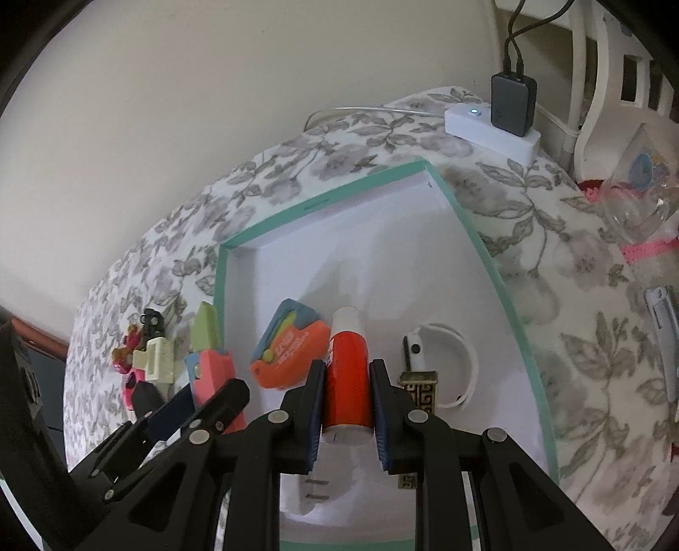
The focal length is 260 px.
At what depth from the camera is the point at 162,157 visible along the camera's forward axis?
35.4cm

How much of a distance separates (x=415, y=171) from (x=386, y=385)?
0.20 m

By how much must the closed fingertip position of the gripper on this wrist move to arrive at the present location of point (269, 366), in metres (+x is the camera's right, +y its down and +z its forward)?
(-0.057, 0.015, 0.059)

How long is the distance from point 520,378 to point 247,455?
0.17m

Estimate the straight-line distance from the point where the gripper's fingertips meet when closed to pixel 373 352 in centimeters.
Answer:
6.2

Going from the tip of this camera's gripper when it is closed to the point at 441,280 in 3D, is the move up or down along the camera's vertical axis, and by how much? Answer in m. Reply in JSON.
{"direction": "up", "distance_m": 0.050}

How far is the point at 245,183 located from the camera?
0.35 metres

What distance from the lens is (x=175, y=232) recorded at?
38.2cm

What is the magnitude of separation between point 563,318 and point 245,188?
0.41 m

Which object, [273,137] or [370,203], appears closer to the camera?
[370,203]

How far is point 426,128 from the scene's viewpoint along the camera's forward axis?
275 mm

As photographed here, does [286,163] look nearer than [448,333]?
No

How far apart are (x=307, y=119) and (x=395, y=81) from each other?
170mm

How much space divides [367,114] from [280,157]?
0.15 m

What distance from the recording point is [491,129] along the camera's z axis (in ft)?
0.68

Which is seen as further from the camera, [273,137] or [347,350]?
[273,137]

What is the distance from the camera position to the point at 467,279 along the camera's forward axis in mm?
184

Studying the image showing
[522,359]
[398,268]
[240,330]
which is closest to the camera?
[522,359]

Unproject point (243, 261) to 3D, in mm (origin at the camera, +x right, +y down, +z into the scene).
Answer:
(-111, -42, 274)

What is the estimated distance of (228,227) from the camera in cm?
31.6

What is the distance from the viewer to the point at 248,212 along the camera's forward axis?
313mm

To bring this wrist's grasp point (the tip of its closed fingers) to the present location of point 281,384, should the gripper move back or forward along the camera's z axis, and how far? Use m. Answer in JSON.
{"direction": "forward", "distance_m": 0.055}

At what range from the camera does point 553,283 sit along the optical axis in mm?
159

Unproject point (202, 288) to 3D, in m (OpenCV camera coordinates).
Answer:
(-0.175, -0.013, 0.289)

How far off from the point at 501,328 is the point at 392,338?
81mm

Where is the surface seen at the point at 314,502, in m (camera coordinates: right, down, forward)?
(-0.023, 0.154, 0.153)

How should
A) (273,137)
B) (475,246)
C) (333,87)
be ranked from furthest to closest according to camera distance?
(273,137), (333,87), (475,246)
